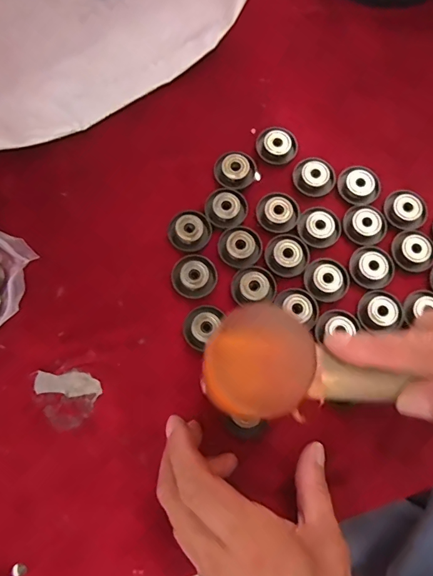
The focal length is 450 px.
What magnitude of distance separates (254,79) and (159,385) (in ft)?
0.872

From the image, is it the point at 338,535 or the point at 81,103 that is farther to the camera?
the point at 81,103

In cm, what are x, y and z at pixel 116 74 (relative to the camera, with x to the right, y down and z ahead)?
(-8.4, -18.0, 37.6)

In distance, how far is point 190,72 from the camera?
1.233ft

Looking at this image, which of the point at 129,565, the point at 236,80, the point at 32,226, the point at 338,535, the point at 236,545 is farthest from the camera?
the point at 236,80

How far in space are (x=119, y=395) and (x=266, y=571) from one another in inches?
5.77

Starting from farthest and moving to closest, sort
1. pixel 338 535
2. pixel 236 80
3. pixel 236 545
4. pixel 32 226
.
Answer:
pixel 236 80
pixel 32 226
pixel 338 535
pixel 236 545

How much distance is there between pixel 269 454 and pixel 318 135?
0.254m

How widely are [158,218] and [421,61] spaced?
265mm

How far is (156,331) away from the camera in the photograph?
329 millimetres

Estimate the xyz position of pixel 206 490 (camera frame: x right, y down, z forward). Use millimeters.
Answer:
(-6, 109, 241)

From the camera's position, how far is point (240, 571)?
231 mm

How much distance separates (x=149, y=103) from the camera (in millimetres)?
373

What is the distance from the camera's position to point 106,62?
0.379 metres

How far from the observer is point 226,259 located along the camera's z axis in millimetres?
342

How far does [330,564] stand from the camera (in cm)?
24.7

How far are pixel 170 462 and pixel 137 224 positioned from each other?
0.581ft

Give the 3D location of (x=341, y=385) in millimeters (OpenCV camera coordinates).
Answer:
(68, 53, 243)

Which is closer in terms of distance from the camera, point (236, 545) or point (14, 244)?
point (236, 545)

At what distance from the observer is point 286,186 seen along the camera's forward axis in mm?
359

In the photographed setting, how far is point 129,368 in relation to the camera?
32.2 centimetres
